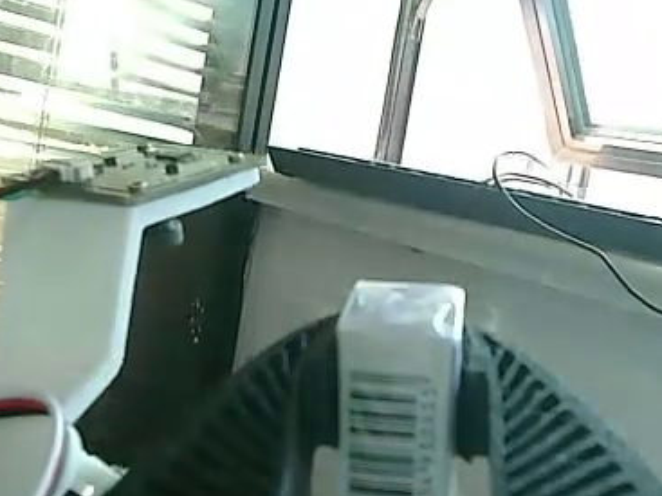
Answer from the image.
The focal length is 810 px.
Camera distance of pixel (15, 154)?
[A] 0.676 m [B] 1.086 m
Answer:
A
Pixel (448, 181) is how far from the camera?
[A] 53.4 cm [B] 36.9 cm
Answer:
A
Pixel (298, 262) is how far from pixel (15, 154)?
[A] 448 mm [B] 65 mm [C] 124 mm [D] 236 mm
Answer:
D
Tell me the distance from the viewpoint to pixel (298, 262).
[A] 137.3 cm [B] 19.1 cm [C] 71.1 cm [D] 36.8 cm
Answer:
C
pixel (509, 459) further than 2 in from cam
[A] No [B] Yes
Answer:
B
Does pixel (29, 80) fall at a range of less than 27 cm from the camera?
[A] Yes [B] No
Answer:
B
